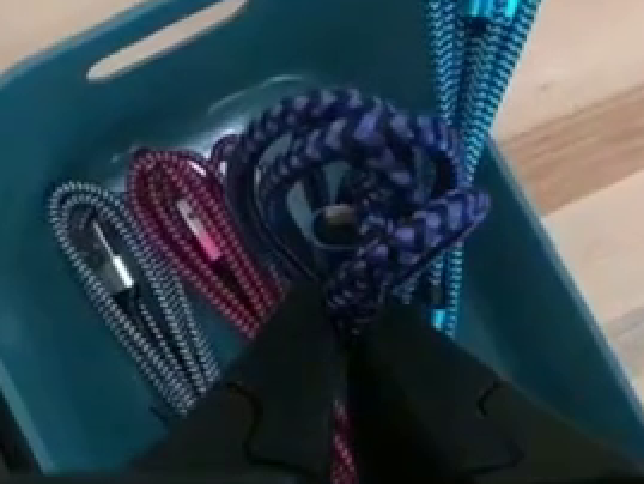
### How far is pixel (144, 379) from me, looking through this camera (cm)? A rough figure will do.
around 25 cm

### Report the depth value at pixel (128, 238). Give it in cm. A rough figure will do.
around 24 cm

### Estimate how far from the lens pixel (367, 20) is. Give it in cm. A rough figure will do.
around 24 cm

